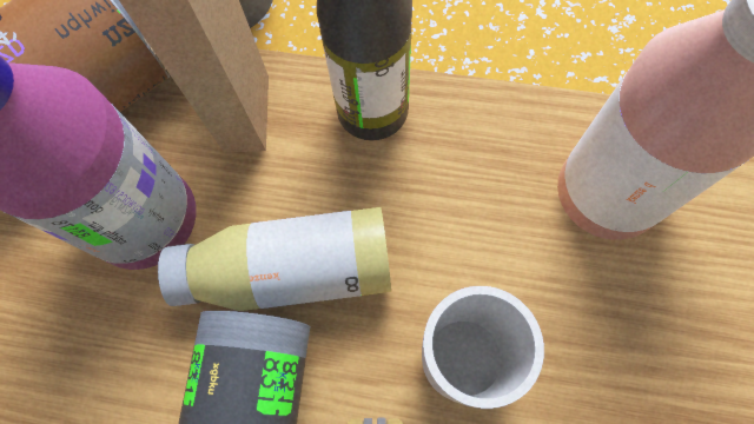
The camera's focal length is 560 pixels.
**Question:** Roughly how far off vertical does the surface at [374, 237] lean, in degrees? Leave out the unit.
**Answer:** 88

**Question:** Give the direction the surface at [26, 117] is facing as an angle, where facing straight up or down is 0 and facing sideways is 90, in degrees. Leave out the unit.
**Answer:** 59

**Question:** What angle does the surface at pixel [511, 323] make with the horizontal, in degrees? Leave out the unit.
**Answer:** 89

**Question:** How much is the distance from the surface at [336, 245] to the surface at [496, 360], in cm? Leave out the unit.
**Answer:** 10

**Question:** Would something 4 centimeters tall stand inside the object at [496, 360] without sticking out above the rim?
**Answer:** Yes

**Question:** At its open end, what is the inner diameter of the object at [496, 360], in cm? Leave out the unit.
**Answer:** 4

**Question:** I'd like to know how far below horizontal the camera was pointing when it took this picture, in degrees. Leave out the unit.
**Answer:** 71

